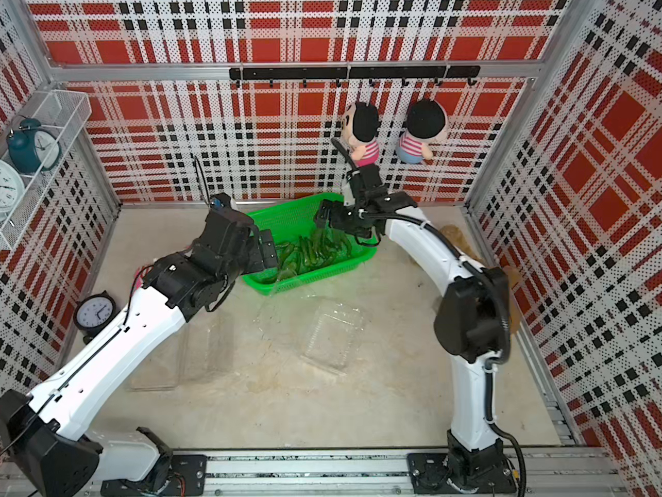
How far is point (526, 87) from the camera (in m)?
0.964
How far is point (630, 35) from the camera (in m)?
0.716
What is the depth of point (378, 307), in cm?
99.4
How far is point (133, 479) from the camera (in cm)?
61.2
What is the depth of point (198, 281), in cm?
48.9
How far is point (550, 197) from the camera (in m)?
0.931
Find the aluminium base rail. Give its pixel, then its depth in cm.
(247, 496), 73.5 cm
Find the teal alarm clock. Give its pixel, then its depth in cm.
(32, 148), 72.4 cm
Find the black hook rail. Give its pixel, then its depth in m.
(403, 73), 0.915 m
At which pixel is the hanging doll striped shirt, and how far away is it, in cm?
(426, 121), 94.0 cm
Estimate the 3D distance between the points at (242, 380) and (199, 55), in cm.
77.6
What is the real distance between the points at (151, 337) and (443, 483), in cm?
65.1
